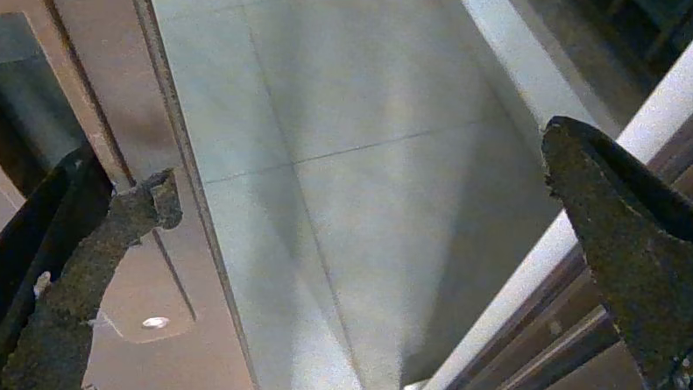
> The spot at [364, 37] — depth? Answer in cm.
About 145.5 cm from the camera.
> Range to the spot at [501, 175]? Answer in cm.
133.7 cm from the camera.
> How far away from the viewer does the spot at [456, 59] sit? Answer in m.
The camera is 1.450 m from the spot at [456, 59].
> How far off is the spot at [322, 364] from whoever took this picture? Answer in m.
Its depth is about 1.140 m.
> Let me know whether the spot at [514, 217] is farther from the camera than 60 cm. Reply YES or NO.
YES
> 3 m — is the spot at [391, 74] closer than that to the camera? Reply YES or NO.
YES
